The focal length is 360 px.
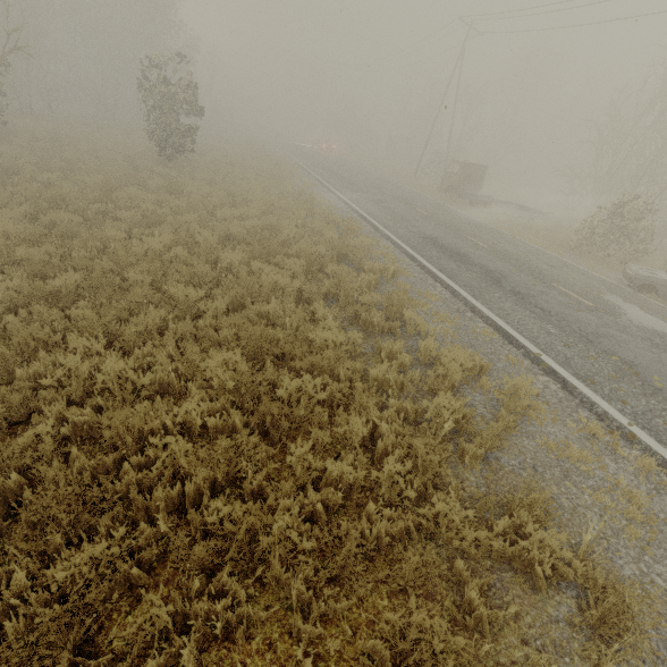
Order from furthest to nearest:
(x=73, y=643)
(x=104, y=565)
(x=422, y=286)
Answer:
(x=422, y=286)
(x=104, y=565)
(x=73, y=643)

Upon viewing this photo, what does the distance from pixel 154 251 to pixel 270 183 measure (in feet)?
34.4

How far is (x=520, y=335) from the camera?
7.80m

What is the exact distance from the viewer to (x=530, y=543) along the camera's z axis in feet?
11.7

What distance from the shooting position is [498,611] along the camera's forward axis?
2971 mm

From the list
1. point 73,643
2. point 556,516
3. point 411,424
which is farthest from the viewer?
point 411,424

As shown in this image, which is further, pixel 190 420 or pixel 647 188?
pixel 647 188

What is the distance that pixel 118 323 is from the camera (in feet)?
19.3

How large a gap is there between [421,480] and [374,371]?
6.45ft

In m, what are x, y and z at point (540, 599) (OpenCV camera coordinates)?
(1.94, 2.49, 3.28)

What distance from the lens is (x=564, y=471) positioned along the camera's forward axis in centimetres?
471

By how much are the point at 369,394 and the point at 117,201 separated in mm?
11237

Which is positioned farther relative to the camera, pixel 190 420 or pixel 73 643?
pixel 190 420

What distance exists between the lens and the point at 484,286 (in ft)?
33.2

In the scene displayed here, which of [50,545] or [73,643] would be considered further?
[50,545]

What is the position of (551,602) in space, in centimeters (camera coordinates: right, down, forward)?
(203, 251, 326)

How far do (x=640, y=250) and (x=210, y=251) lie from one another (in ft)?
55.8

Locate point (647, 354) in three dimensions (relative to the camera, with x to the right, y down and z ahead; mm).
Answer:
(6748, 453, 7637)

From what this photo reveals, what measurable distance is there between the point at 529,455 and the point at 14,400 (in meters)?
6.50

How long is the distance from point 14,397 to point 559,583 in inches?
242

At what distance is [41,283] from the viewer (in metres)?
6.14

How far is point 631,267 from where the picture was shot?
13.1m

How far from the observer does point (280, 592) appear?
3206 millimetres
